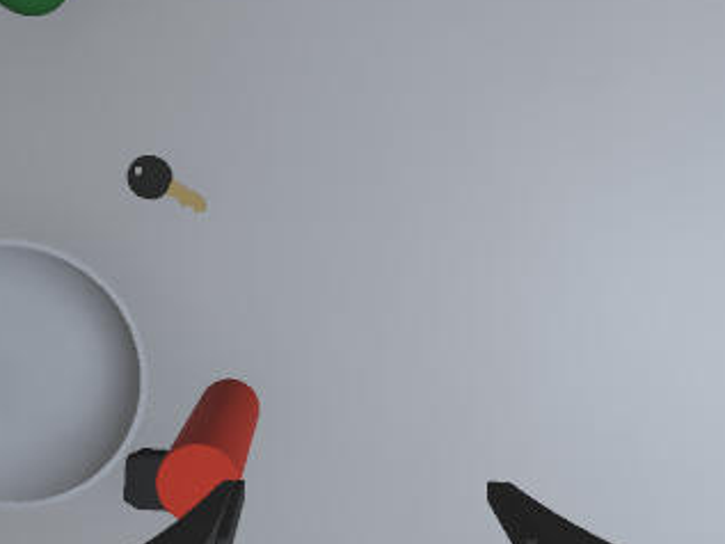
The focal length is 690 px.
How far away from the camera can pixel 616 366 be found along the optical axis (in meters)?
0.327

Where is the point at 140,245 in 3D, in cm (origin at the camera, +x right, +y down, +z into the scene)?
(-10.1, -1.2, 30.7)

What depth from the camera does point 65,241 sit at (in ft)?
1.000

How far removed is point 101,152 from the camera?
302mm

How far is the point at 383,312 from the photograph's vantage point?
12.51 inches

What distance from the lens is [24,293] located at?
301 mm

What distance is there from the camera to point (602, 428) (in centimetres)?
33.0

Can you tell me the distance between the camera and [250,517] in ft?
1.060

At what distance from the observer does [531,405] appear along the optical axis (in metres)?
0.327
